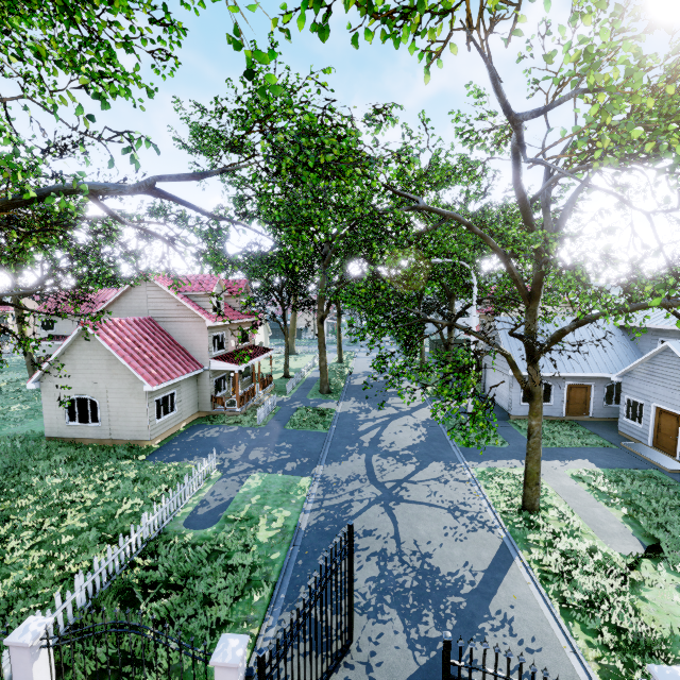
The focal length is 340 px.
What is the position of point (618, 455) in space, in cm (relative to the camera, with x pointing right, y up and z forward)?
(1369, -566, 1669)

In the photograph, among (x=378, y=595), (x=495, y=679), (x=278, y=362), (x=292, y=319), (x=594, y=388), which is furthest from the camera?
(x=292, y=319)

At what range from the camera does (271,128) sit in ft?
23.5

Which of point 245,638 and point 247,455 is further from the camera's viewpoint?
point 247,455

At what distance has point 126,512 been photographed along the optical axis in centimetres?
1204

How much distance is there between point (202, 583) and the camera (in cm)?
945

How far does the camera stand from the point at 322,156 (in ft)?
21.9

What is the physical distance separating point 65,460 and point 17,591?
842cm

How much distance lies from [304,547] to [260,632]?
2945 mm

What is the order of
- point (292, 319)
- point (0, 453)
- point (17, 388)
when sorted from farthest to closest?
point (292, 319), point (17, 388), point (0, 453)

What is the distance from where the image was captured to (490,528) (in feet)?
38.3

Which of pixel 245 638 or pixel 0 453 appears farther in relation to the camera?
pixel 0 453

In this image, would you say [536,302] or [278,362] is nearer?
[536,302]

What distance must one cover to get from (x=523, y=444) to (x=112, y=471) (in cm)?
2013

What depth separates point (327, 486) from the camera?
1444cm

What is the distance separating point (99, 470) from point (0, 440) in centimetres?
793

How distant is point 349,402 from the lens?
26.8 m

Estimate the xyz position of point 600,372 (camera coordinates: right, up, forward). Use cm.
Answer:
(1596, -198, 2080)

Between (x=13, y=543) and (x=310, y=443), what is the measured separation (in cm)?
1183

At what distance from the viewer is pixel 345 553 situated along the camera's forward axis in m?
7.28

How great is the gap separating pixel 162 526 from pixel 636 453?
21300mm

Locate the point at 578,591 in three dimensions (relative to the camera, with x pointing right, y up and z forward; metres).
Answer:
(6.26, -6.60, 8.93)

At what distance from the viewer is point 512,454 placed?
56.3 ft
